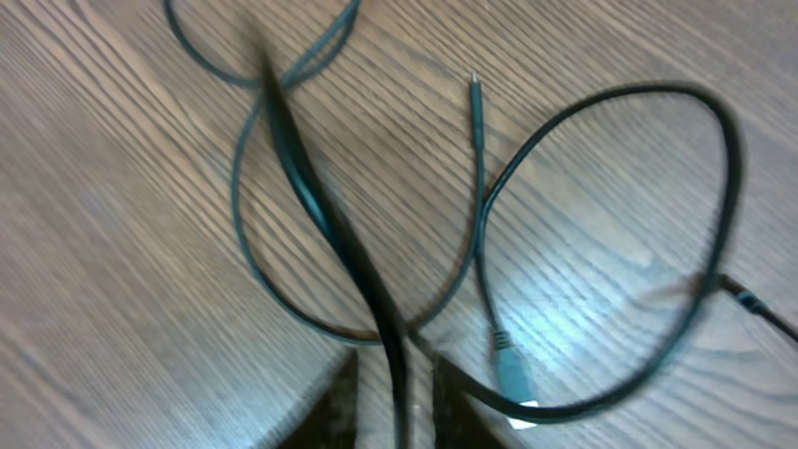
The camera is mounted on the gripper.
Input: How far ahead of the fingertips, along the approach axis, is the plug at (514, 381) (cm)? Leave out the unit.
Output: 8.6
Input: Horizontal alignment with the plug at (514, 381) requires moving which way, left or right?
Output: right
